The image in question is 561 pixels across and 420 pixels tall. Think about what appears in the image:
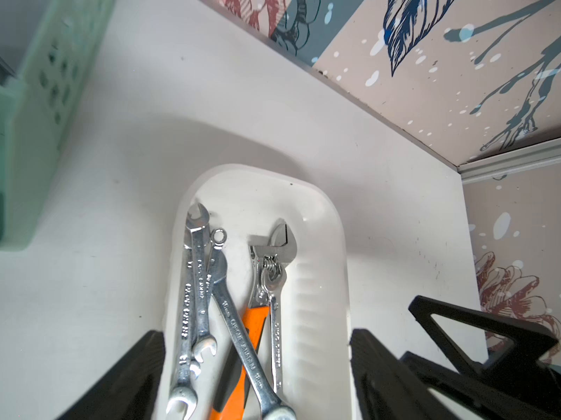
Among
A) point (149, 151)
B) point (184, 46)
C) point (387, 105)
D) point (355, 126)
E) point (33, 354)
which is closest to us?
point (33, 354)

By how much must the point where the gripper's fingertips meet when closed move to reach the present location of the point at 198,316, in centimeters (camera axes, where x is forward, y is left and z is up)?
(10.9, 6.4, -3.9)

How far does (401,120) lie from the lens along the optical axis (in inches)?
21.76

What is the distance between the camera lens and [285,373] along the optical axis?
25.3cm

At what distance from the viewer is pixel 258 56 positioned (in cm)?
31.5

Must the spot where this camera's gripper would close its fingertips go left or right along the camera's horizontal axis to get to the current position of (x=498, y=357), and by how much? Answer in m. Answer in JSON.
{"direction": "right", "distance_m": 0.150}

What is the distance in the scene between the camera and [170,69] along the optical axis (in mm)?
235

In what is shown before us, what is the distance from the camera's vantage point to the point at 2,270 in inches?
5.50

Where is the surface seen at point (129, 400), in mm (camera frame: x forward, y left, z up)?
(68, 45, -54)

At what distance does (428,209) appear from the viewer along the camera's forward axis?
0.535m

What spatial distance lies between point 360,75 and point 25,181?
0.485 m

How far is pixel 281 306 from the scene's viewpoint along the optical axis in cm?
26.5

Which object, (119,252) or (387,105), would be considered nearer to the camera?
(119,252)

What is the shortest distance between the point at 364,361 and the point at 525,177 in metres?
0.815

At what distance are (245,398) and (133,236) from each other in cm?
16.6

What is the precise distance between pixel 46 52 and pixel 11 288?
141 millimetres

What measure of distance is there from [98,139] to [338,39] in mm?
372

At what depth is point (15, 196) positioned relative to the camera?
4.37 inches

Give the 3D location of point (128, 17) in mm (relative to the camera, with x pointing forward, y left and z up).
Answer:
(218, 151, 180)

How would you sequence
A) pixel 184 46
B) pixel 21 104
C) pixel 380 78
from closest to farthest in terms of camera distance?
pixel 21 104, pixel 184 46, pixel 380 78

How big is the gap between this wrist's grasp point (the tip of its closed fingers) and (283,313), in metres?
0.180

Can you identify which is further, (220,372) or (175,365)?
(220,372)

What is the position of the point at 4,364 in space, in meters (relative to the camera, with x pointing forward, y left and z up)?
(0.134, 0.174, -0.092)

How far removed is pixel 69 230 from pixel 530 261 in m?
0.876

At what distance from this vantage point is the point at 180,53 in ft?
0.806

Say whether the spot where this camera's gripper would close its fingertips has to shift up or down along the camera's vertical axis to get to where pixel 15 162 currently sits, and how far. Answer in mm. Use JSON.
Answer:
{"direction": "up", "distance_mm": 70}
